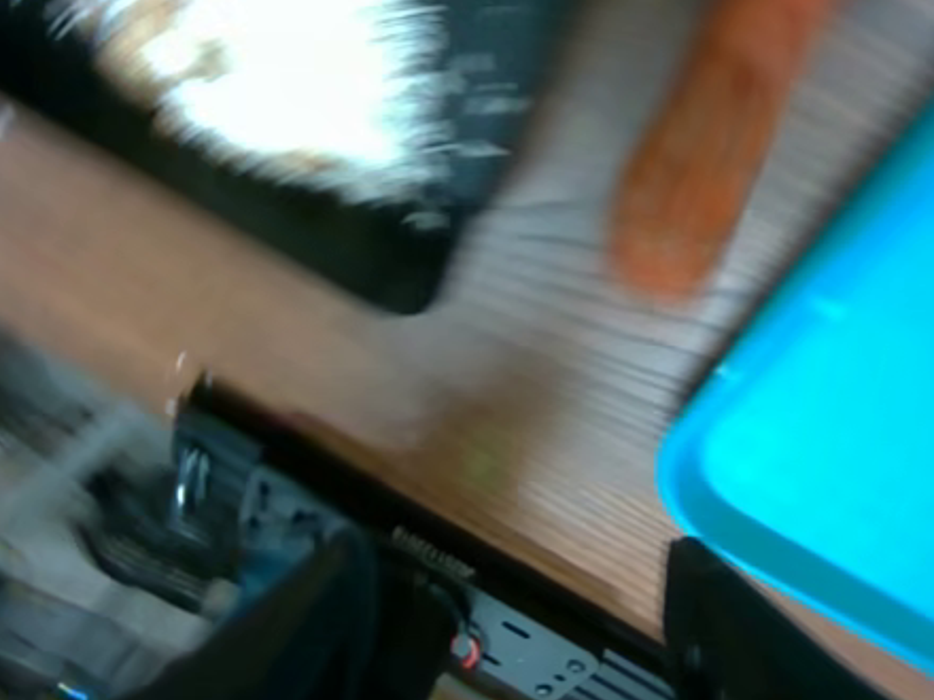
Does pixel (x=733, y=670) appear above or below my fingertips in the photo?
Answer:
In the photo, pixel (x=733, y=670) is below the fingertips.
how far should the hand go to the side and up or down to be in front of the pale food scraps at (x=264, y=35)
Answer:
You'd go 8.1cm left and 5.8cm up.
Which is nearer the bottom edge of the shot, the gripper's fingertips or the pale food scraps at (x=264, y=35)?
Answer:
The gripper's fingertips are nearer the bottom of the shot than the pale food scraps at (x=264, y=35).
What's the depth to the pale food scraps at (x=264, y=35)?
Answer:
21.8cm.
